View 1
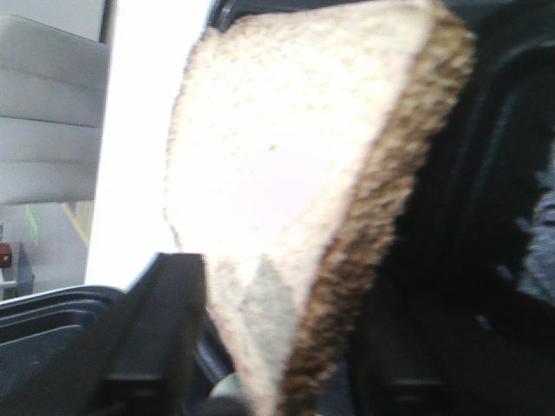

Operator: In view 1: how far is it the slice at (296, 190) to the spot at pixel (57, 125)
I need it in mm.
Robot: 1325
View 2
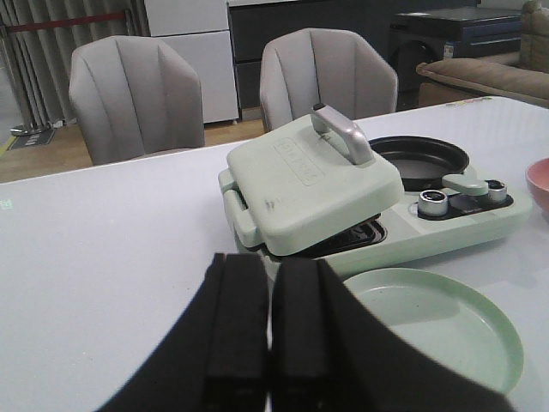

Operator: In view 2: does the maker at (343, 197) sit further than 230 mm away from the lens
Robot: Yes.
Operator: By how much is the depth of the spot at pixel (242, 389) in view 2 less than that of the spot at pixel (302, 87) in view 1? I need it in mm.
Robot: 48
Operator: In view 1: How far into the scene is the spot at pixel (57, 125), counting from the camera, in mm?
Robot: 1252
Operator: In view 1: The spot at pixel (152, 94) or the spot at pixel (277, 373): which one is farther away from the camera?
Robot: spot at pixel (152, 94)
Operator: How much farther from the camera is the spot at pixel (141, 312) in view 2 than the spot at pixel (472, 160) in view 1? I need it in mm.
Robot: 381
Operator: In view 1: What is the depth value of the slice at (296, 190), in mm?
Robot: 112
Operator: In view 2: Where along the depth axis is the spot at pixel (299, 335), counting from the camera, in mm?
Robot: 85
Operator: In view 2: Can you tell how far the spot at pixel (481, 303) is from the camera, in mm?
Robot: 430
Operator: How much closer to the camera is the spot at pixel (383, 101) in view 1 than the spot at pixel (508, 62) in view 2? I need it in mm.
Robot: 1828
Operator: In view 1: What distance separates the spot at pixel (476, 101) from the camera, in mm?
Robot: 100
